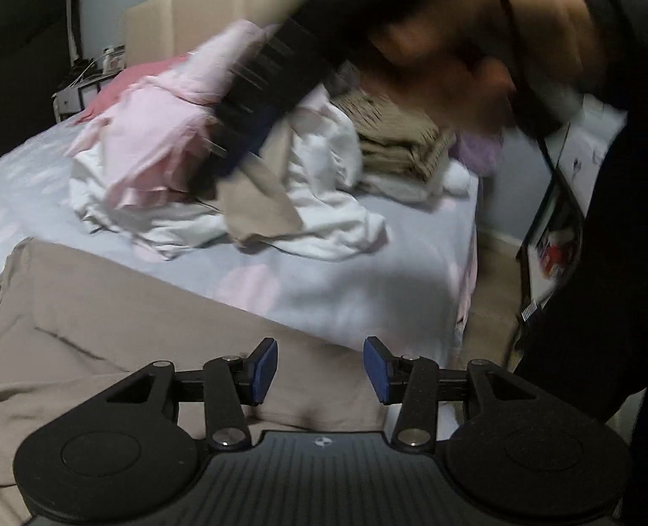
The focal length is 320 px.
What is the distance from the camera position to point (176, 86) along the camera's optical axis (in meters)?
0.36

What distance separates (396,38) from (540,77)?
75mm

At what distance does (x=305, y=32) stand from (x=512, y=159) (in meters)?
1.09

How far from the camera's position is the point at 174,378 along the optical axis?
0.276ft

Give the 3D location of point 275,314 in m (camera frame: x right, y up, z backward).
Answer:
(-0.045, -0.047, -0.284)

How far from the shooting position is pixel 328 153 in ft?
1.24

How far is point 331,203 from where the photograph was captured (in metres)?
0.36

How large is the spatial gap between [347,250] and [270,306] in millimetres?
106

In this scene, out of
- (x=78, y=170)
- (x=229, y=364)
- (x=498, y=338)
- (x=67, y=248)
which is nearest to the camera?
(x=229, y=364)

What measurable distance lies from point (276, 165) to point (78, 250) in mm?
281

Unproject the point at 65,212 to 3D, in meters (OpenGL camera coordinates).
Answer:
(-0.453, 0.092, -0.411)

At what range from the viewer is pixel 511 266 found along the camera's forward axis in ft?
3.50

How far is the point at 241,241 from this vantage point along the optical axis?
1.095ft

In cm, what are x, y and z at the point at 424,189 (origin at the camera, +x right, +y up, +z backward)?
(13.7, 10.1, -40.8)

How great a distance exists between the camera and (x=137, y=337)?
0.755 feet

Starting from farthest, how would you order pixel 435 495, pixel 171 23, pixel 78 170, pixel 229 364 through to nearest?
pixel 171 23 > pixel 78 170 > pixel 229 364 > pixel 435 495

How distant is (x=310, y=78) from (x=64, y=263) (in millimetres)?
371

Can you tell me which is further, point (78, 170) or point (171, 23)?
point (171, 23)

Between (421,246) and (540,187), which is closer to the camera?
(421,246)

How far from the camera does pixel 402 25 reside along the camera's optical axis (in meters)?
0.10

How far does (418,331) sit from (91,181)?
0.44 m

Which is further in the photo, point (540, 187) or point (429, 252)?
point (540, 187)

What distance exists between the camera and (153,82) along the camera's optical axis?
0.36m
